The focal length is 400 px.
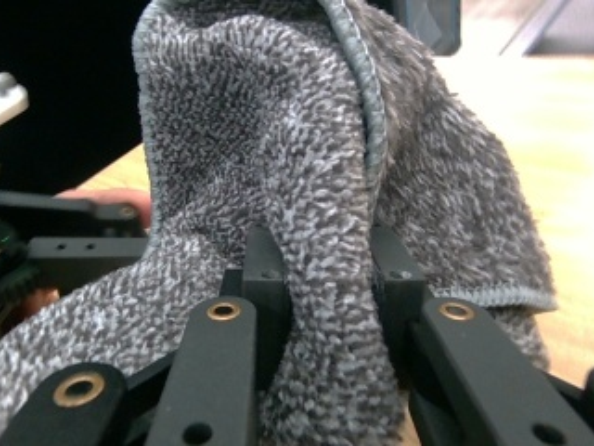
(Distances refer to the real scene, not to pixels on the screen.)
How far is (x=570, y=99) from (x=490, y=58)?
0.126m

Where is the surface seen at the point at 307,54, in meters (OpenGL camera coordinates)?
(0.002, 0.035, -0.085)

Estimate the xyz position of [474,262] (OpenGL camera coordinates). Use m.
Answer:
(0.048, -0.011, -0.110)

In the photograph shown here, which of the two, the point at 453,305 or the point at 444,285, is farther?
the point at 444,285

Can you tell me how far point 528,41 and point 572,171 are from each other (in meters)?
1.600

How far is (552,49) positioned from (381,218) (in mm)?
1718

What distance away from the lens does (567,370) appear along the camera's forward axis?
198mm

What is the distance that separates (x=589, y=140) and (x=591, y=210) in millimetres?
84

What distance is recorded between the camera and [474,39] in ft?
6.794

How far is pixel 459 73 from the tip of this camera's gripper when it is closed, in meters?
0.426

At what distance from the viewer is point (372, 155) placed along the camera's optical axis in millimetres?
85

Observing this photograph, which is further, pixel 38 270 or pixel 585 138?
pixel 585 138

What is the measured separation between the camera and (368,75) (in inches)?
3.35

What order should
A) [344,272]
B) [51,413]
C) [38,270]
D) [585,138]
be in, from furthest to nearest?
[585,138], [38,270], [344,272], [51,413]

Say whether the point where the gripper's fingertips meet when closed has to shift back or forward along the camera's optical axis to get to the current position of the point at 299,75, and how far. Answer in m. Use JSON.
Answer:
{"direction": "back", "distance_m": 0.028}

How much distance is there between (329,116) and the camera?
0.263ft

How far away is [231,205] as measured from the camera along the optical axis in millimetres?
105

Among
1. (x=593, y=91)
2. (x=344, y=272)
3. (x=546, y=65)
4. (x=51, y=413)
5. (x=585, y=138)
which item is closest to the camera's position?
(x=51, y=413)

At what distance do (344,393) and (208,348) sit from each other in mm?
25

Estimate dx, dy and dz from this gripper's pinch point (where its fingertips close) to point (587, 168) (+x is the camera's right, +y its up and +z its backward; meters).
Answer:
(0.204, 0.046, -0.184)

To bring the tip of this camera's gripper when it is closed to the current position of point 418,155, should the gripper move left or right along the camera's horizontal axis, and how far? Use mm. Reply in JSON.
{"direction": "right", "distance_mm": 27}

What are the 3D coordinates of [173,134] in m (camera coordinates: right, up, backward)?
(-0.034, 0.024, -0.109)

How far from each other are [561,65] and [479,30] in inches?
80.17

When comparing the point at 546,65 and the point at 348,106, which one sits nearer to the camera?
the point at 348,106

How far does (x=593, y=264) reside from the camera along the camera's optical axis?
0.237 meters

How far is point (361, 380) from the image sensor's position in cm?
6.9

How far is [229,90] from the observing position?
0.312ft
